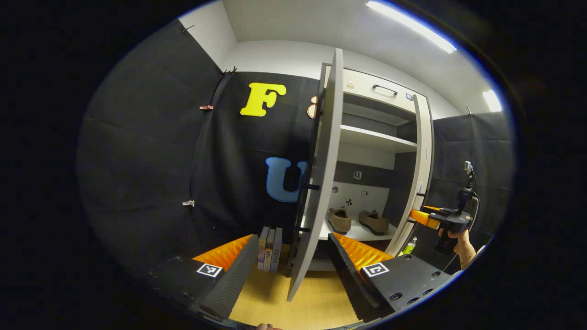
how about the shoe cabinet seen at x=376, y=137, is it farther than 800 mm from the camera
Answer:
No.
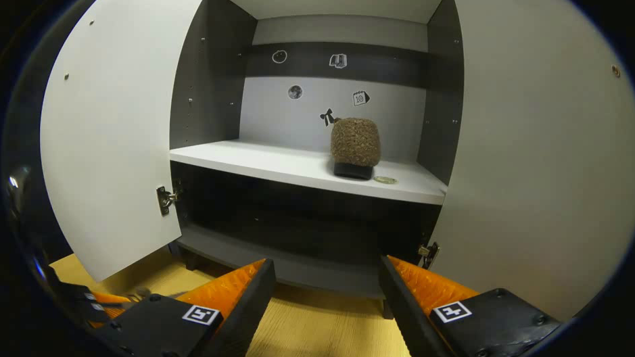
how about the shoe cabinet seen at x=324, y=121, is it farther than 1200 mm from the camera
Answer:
No.
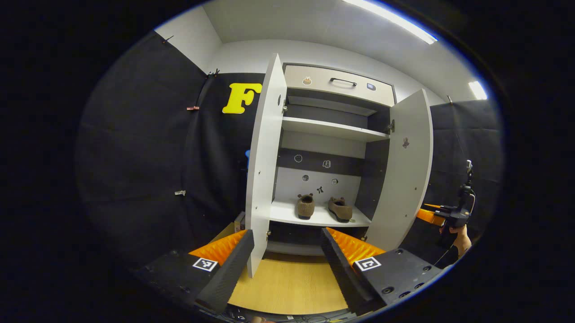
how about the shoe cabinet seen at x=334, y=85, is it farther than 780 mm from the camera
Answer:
No.
